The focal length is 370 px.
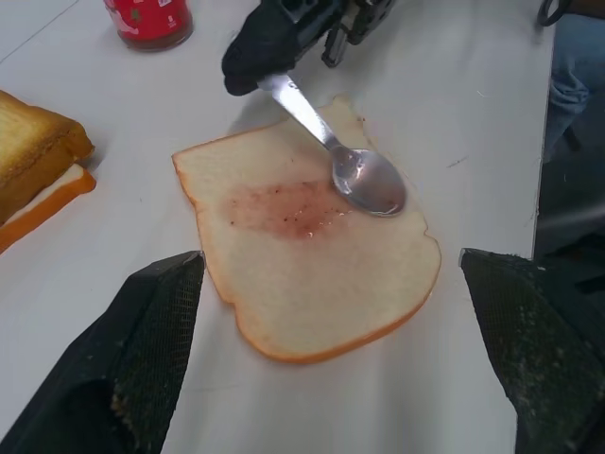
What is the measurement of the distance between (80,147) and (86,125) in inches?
1.86

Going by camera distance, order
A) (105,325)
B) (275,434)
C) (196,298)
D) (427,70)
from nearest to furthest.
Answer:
(105,325) < (196,298) < (275,434) < (427,70)

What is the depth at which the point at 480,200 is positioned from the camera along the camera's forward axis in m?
0.196

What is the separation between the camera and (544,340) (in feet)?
0.218

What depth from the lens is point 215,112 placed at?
0.246 m

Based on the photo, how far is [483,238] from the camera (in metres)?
0.184

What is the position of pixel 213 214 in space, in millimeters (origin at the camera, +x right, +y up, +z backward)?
(-44, 8, -191)

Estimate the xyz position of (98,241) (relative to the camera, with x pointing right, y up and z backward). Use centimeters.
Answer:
(-10.7, -0.6, -19.9)

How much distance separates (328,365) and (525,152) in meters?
0.164

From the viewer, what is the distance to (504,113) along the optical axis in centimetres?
22.8

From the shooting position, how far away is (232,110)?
9.69 inches

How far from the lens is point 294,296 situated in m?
0.170

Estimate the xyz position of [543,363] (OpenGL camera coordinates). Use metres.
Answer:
(0.044, -0.024, -0.068)

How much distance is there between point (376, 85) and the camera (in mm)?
248

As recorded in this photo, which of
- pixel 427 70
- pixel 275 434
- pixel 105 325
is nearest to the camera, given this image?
pixel 105 325

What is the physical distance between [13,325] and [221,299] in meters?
0.102

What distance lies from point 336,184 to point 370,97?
87mm

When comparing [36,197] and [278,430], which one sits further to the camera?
[36,197]

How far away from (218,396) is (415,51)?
0.253 meters

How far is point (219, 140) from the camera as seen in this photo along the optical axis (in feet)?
0.717

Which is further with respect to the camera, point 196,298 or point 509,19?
point 509,19

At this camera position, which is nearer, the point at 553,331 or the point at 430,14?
the point at 553,331

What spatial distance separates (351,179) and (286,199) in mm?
34
